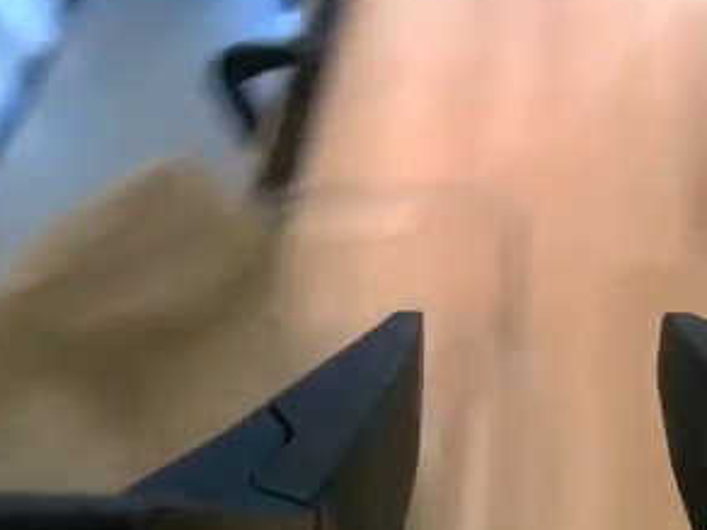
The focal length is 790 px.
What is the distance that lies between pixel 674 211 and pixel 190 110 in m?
1.678

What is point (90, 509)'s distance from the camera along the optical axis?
0.040 m

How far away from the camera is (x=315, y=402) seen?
0.078 meters

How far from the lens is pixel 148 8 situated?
7.451ft

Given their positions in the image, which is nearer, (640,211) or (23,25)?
(640,211)

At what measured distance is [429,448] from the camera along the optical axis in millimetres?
393

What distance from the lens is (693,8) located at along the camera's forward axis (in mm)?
514

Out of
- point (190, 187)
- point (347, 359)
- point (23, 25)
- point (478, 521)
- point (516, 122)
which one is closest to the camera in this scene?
point (347, 359)

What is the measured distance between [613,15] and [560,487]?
1.112 ft

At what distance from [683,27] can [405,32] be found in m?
0.201

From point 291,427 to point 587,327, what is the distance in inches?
14.00

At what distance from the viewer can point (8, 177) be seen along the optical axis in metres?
1.985

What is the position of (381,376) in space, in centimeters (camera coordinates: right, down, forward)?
(0.3, 1.2, 8.5)

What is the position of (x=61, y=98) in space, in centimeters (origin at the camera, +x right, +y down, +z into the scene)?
(-74.6, -43.6, 212.4)

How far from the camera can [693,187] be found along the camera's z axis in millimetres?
433

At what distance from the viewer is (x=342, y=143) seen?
1.730 feet

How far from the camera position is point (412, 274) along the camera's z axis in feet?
1.490

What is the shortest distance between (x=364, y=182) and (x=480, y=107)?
94mm

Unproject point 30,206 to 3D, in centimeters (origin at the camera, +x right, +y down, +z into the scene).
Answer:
(-73.2, -13.7, 190.8)

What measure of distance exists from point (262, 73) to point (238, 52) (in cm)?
2.2

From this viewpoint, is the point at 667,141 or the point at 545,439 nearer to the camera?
the point at 545,439

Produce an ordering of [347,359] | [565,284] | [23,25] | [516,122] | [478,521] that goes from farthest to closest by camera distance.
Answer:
[23,25]
[516,122]
[565,284]
[478,521]
[347,359]
